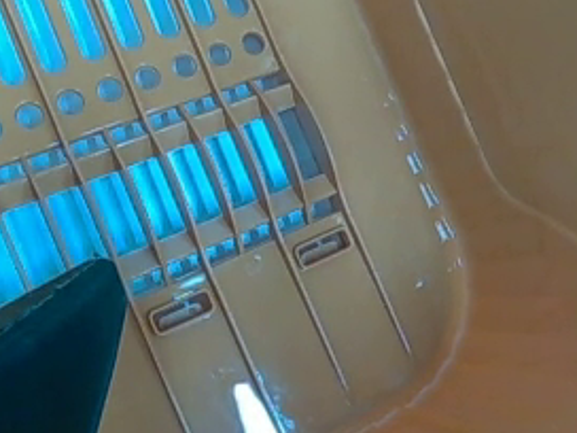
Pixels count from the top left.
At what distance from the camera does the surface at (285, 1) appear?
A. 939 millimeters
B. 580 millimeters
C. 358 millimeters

C. 358 millimeters

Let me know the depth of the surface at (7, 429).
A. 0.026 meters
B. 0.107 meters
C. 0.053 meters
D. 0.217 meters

B. 0.107 meters

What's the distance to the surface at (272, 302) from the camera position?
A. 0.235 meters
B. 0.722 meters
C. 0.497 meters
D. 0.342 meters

D. 0.342 meters

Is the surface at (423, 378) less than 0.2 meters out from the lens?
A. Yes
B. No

B. No

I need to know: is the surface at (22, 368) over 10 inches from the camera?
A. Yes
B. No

B. No

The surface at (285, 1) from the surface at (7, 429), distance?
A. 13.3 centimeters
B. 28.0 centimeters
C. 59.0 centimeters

B. 28.0 centimeters

